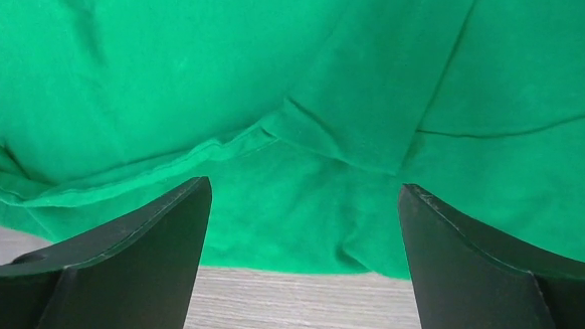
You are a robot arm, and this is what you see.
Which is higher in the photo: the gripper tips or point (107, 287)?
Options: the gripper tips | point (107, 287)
the gripper tips
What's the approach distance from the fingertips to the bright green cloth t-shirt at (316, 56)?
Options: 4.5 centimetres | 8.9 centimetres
8.9 centimetres
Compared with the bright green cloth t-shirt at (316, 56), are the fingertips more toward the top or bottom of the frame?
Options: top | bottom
bottom
